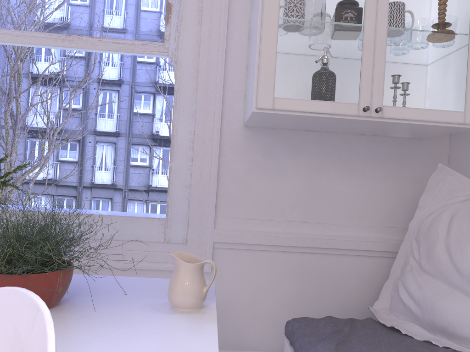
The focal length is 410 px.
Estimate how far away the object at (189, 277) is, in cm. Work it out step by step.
Edges: (184, 251), (184, 311)
Real size ≈ 17.3 cm
Apparent size = 311 − 251 = 60 px
Depth = focal length × real size / apparent size = 410 × 17.3 / 60 = 118.2 cm
